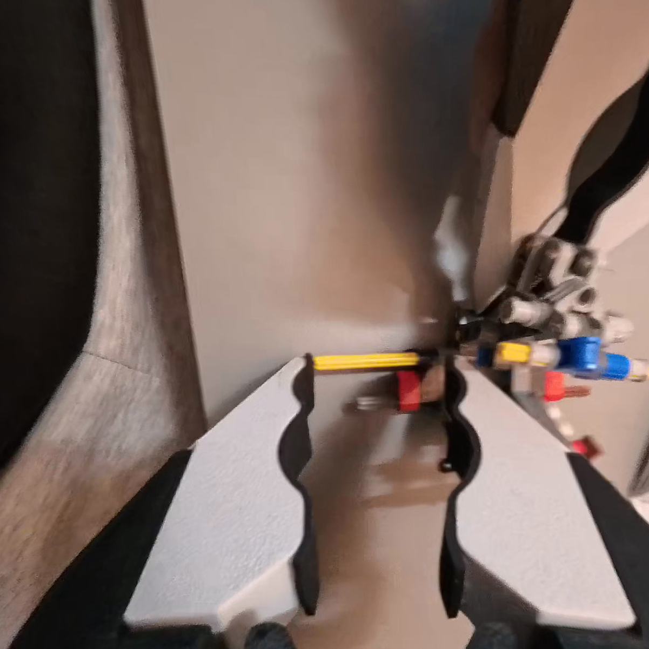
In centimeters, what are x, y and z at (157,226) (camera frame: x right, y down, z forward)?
(-6.9, -3.8, 20.7)

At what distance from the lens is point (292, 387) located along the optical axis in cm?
11.4

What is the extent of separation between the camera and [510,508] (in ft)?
0.231

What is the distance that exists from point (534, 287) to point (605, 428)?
0.107 meters

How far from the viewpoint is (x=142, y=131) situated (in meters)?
0.204

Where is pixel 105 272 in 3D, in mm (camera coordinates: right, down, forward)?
(-88, -18, 199)

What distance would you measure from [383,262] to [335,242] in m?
0.020

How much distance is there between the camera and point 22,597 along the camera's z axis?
0.586ft

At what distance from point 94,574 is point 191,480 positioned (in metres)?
0.022

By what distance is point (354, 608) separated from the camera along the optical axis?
0.163m

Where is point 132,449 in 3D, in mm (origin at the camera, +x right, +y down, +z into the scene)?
(-84, 58, 200)

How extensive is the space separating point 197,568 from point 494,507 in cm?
5.1

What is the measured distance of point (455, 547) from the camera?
65 millimetres

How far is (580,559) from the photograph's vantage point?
5.9 centimetres

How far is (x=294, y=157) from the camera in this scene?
0.567ft

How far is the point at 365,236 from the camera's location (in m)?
0.175
